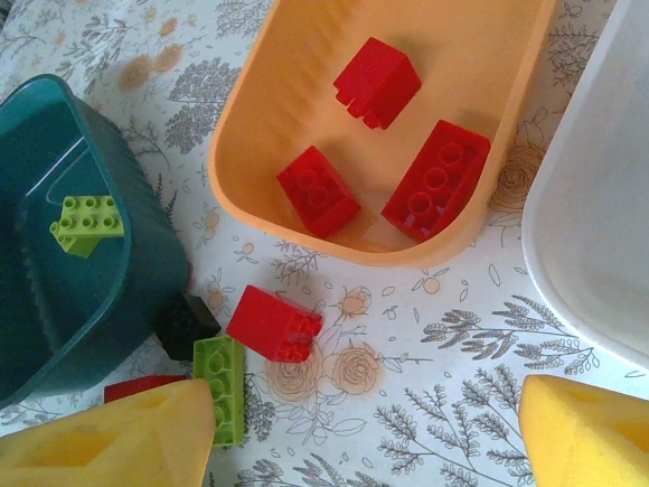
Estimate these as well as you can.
<question>To place a cup beside the longer lime green brick seen at column 219, row 354 on the side away from the red lego seen at column 378, row 82, should it go right or left of the longer lime green brick seen at column 219, row 354 in the image?</question>
<answer>left</answer>
<question>If a line-scan sensor read this frame column by column starting from the left edge, which would it capture first, the red lego seen at column 378, row 82 or the longer lime green brick seen at column 219, row 354?</question>
<answer>the longer lime green brick</answer>
